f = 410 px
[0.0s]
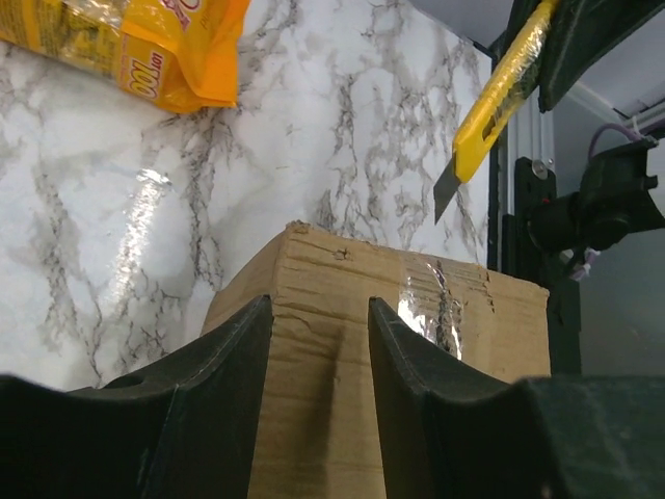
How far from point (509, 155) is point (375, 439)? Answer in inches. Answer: 19.1
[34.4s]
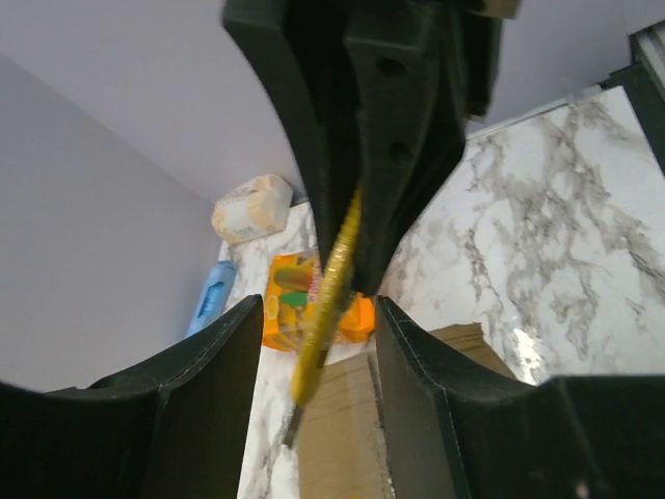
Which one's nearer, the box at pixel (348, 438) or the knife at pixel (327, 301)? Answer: knife
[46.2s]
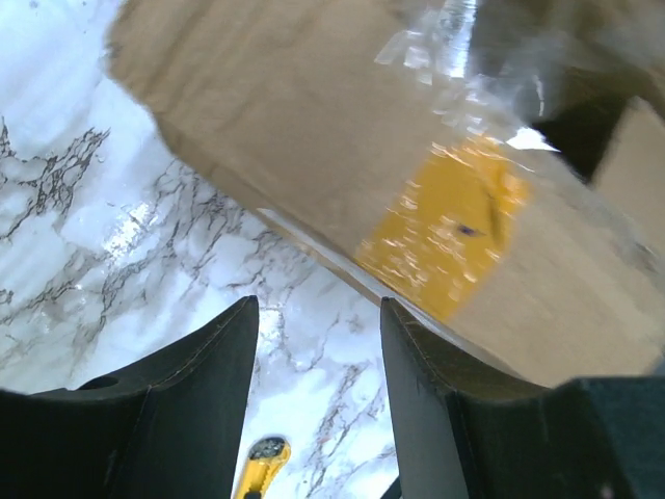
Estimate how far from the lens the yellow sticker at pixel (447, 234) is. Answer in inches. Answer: 6.0
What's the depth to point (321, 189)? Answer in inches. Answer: 5.5
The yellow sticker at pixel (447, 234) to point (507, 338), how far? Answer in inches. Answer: 2.1
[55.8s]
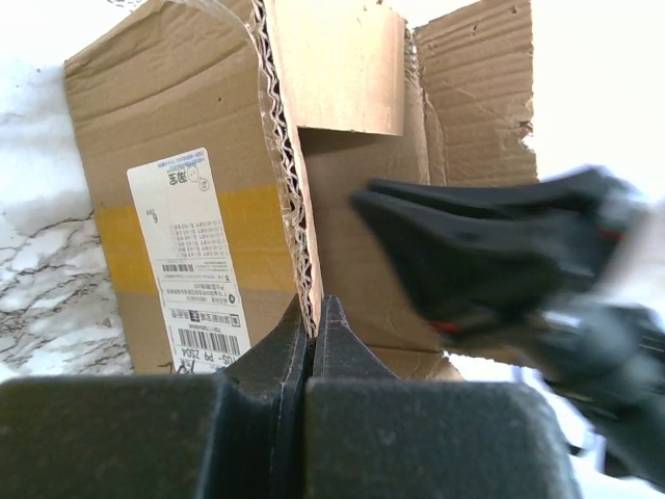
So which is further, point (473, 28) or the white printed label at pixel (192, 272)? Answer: point (473, 28)
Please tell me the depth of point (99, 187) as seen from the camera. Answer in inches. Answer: 9.9
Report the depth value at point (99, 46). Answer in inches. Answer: 8.6
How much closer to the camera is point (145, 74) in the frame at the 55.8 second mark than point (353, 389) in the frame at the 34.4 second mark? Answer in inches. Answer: 4.3
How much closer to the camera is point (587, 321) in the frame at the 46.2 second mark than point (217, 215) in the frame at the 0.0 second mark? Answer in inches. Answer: 6.3
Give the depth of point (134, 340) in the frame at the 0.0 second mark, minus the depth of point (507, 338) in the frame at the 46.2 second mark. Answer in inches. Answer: 4.5
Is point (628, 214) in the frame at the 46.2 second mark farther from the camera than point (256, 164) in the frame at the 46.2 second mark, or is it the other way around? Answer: point (628, 214) in the frame at the 46.2 second mark
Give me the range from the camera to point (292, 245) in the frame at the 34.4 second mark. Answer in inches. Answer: 28.0
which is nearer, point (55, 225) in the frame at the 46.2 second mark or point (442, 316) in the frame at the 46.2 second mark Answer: point (442, 316) in the frame at the 46.2 second mark
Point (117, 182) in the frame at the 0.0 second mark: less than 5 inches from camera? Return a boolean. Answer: false
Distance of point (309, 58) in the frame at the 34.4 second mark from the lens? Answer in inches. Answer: 4.6
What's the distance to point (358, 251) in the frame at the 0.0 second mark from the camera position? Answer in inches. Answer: 6.7
